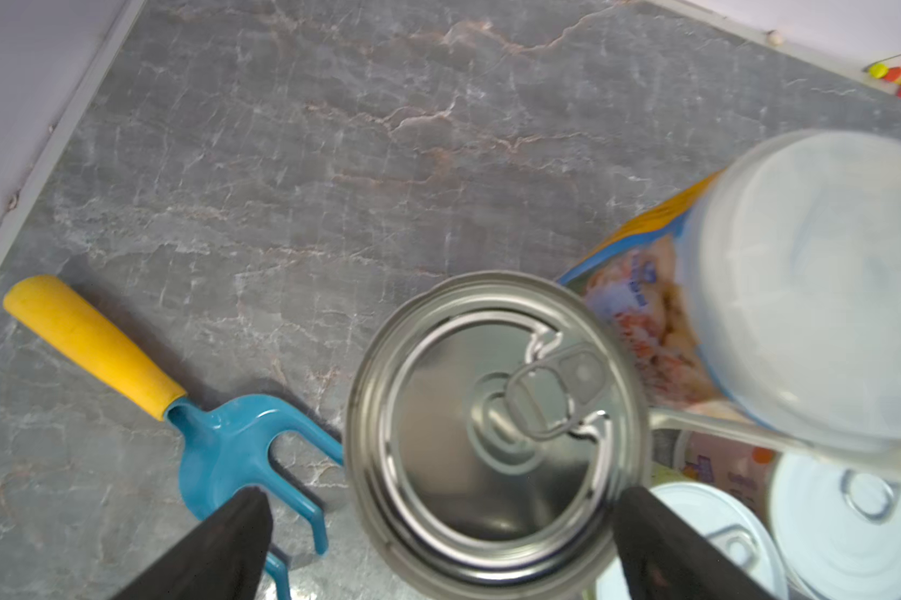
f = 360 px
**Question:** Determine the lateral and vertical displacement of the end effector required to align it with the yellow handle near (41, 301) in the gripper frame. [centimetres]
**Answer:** left 20.7 centimetres, up 0.1 centimetres

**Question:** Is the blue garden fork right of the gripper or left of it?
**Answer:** left

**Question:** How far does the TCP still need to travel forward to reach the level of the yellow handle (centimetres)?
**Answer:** 10.8 centimetres

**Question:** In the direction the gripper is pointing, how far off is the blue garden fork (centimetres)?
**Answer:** 8.0 centimetres

